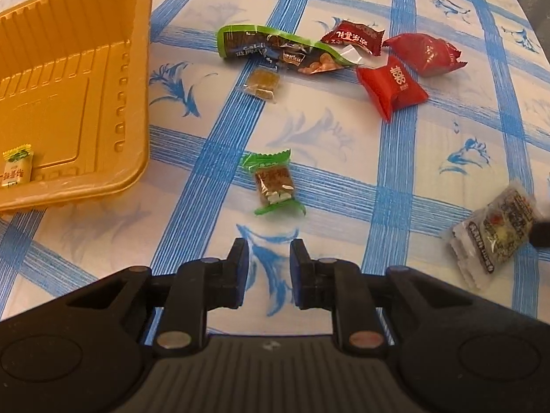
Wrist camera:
> If this photo were printed on thin paper and viewed through the back against a light, would the green-wrapped candy seen at <273, 182> appear to the right or left of the yellow-white candy seen at <17, 171>?
left
> Starting from the middle of the photo, should the arm slide left or right to avoid the orange tray seen at <138, 72>?
right
> After rotating the frame by 180°, which direction from the yellow-white candy seen at <17, 171>, right or left, would you look to find the green-wrapped candy seen at <273, 182>?
left
